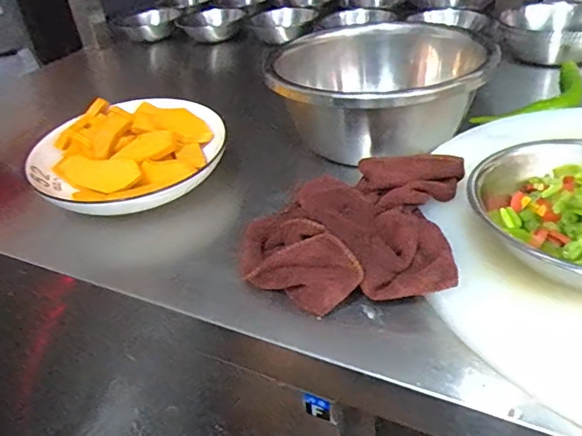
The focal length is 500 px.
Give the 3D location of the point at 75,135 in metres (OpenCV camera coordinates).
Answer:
(-0.204, -0.078, 0.473)

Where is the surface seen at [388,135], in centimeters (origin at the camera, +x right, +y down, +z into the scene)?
(8.8, -7.4, 44.8)

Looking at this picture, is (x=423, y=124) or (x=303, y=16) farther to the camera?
(x=303, y=16)

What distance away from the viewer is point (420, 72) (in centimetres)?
50.7

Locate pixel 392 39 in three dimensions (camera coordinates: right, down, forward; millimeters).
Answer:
(105, -184, 514)

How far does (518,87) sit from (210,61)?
20.41 inches

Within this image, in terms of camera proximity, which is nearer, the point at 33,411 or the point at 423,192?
the point at 423,192

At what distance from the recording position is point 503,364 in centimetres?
28.1

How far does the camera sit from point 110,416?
3.597 ft

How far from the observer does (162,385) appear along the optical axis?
1120mm

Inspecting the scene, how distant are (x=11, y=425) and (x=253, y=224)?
3.021 ft

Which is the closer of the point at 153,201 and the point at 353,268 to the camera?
the point at 353,268

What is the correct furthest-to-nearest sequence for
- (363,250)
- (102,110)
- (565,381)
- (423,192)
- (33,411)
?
1. (33,411)
2. (102,110)
3. (423,192)
4. (363,250)
5. (565,381)

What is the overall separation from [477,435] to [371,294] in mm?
286

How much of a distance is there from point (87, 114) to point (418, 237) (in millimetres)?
332

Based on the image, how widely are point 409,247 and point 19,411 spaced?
3.300ft

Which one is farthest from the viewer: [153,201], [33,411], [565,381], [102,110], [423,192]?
[33,411]

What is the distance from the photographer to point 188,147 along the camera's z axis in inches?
19.09

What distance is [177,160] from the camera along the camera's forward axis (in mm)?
459

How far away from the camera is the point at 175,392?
113.0cm

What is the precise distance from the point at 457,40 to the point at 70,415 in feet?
3.423

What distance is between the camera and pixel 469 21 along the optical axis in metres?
0.715

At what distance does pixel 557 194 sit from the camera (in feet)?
1.074
